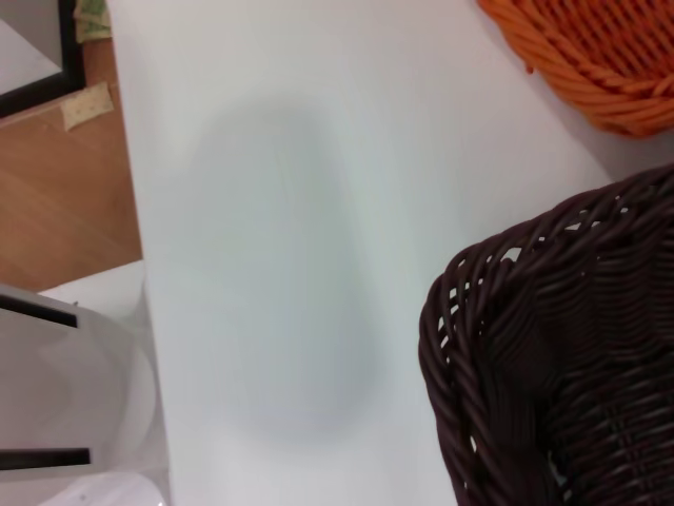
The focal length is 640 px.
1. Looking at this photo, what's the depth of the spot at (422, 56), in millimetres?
327
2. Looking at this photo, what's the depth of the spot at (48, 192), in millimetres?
1300
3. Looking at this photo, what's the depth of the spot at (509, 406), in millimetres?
229
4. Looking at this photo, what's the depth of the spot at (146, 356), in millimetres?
780
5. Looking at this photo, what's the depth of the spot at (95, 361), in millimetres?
727
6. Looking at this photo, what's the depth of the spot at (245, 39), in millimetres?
355
